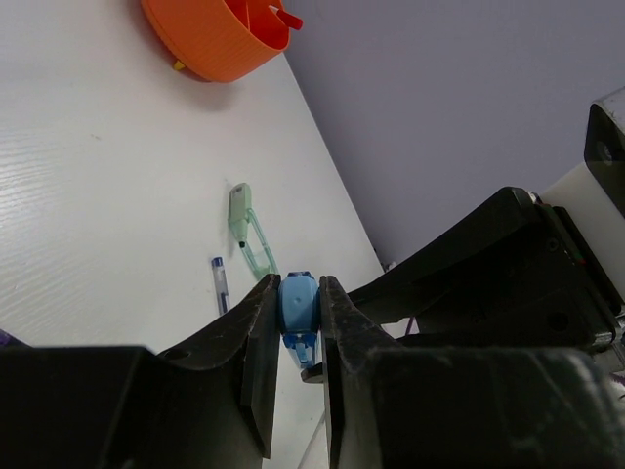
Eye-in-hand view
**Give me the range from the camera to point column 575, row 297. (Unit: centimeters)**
I'd estimate 13.7 cm.

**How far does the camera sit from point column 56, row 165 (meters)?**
I'd estimate 0.263 m.

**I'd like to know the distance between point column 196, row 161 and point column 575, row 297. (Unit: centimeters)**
roughly 34.3 cm

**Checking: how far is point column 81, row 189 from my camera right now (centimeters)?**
It's roughly 27.4 cm from the lens.

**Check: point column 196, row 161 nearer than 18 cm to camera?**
No.

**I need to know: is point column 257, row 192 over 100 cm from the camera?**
No.

